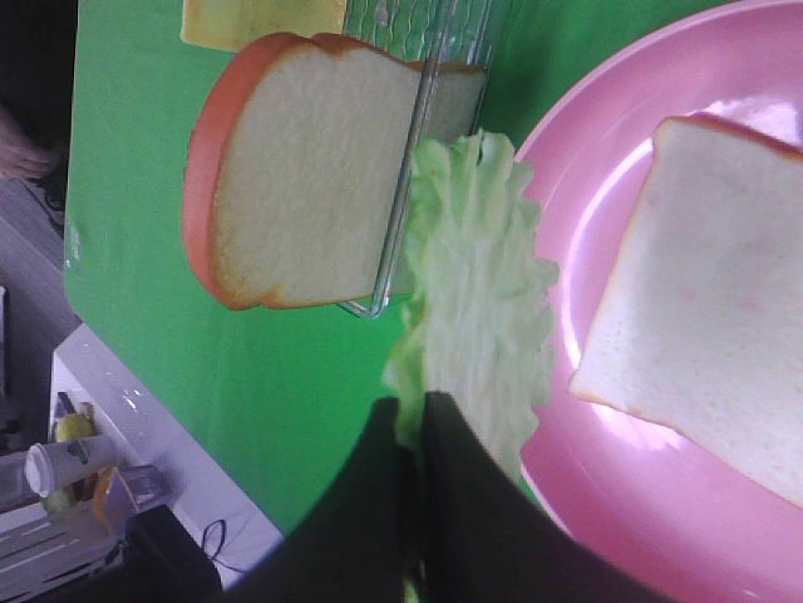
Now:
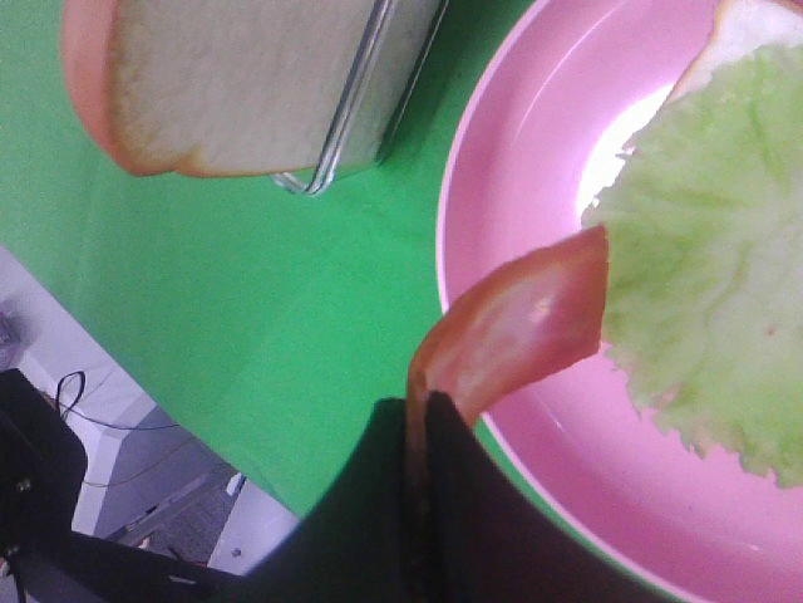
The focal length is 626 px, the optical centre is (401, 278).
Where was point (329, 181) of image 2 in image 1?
[385, 304]
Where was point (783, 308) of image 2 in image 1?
[764, 366]
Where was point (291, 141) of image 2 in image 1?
[350, 276]
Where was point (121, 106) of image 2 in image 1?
[219, 263]
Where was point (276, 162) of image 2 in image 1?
[340, 293]
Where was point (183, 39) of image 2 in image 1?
[259, 214]
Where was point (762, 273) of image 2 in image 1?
[738, 337]
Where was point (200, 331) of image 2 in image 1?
[306, 452]
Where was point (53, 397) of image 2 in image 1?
[199, 545]
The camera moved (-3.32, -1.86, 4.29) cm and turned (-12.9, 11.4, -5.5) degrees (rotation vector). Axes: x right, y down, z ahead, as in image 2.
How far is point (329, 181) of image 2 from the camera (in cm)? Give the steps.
Same point in image 1: (385, 304)
Lens distortion: small
Corrected for the turn = (385, 304) rotated by (12.9, -11.4, 5.5) degrees = (261, 152)
Parallax in x = 261 - 329 = -68 px
Pixels from centre = 261 - 401 = -140 px
Depth = (focal length · move right - pixels from centre · move ahead) / parallax = (626 · (-3.32) - (-140) · 4.29) / (-68) = (-2078.32 - (-600.6)) / (-68) = -1477.72 / (-68) = 21.7 cm
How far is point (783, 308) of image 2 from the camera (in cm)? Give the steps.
Same point in image 1: (764, 366)
Lens distortion: small
Corrected for the turn = (764, 366) rotated by (12.9, -11.4, 5.5) degrees = (608, 248)
Parallax in x = 608 - 783 = -175 px
Pixels from centre = 608 - 401 = 207 px
Depth = (focal length · move right - pixels from centre · move ahead) / parallax = (626 · (-3.32) - 207 · 4.29) / (-175) = (-2078.32 - 888.03) / (-175) = -2966.35 / (-175) = 17.0 cm
